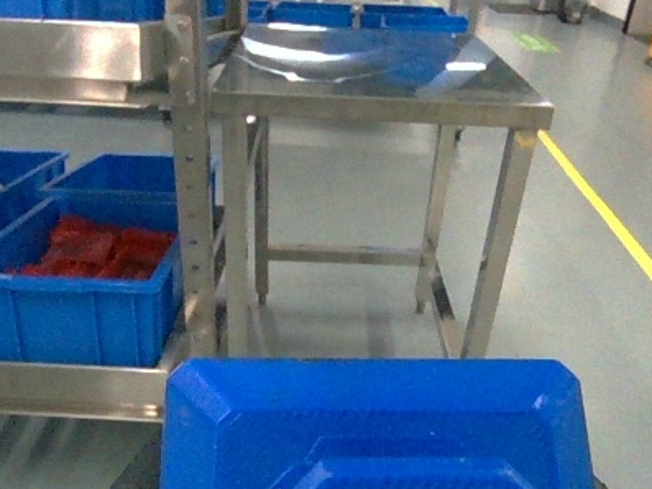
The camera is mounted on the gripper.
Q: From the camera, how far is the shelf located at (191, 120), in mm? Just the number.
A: 1004
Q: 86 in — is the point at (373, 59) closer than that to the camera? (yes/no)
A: Yes
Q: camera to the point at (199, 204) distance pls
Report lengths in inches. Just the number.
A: 42.1
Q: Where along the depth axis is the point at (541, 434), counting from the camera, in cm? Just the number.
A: 6.6
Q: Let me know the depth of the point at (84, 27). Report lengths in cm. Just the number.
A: 81.2
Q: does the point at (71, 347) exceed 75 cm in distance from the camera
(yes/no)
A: Yes
